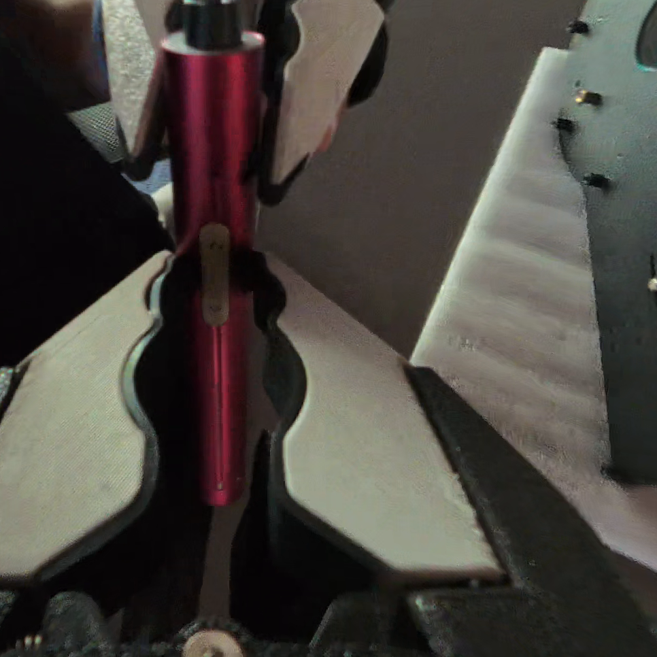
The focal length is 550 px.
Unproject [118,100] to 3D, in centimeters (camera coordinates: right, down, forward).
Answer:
(-4.7, -5.1, 11.2)

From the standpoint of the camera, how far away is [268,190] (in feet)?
0.385

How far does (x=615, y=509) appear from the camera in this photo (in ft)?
0.924

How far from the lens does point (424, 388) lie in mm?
95

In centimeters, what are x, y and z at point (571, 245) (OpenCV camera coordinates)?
(12.5, -4.7, 33.0)

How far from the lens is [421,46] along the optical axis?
393 mm

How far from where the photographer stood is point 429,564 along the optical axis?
68mm

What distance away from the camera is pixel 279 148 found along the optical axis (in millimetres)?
118

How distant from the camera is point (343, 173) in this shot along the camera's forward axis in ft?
1.158

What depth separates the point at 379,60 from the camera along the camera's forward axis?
177 millimetres

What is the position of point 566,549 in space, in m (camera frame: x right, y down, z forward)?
(0.027, 0.026, 0.073)

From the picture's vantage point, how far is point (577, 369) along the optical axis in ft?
0.997
